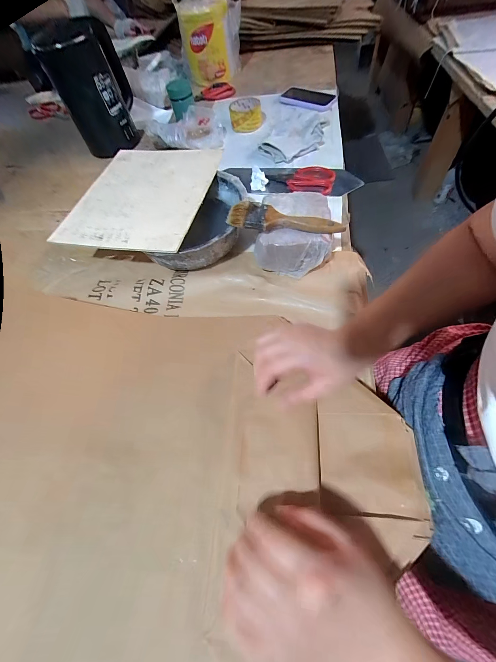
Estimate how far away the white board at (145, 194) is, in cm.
47.8
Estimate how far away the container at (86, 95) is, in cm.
68.4
